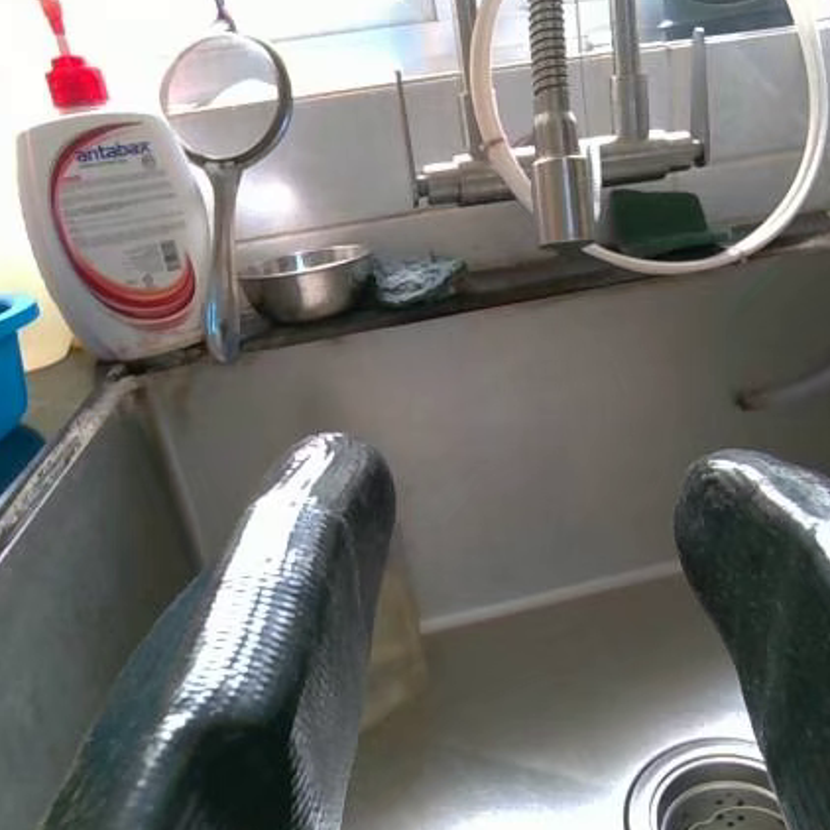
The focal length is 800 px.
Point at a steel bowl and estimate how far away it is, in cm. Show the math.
Position in the image: (301, 286)
Edge pixels: (248, 298), (371, 273)
Size in the image = √((371 - 248)² + (298 - 273)²) = 126 px
Physical size ≈ 7.7 cm
Distance = focal length × physical size / size in the image = 800 × 7.7 / 126 = 48.9 cm
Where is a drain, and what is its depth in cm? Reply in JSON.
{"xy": [705, 823], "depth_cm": 42.3}
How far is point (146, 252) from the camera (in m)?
0.456
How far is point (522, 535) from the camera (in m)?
0.576
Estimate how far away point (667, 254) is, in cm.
52.0
